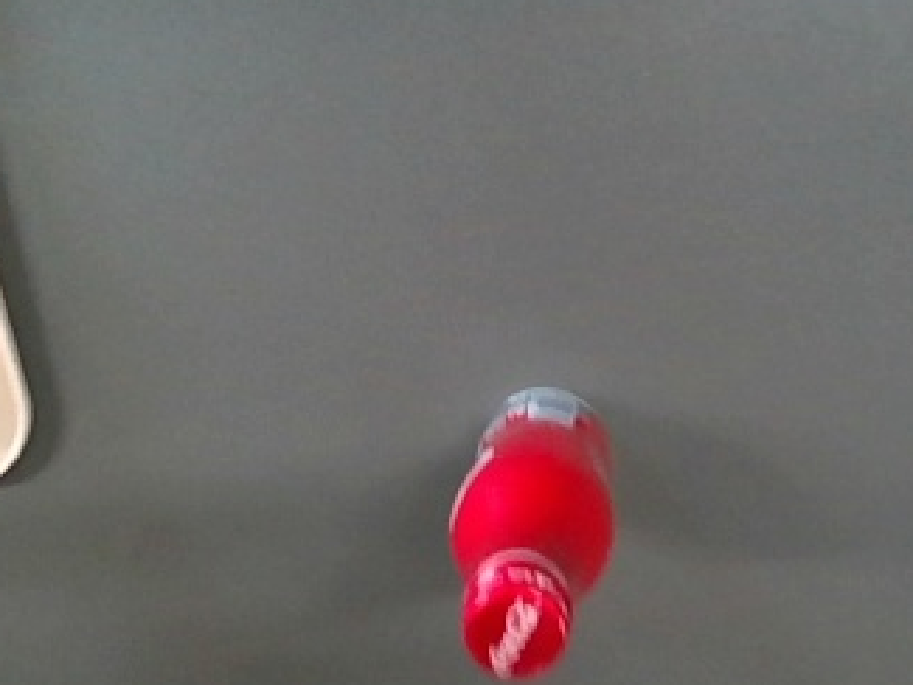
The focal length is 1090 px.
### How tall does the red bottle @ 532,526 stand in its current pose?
The red bottle @ 532,526 rises 17.3 cm from the table.

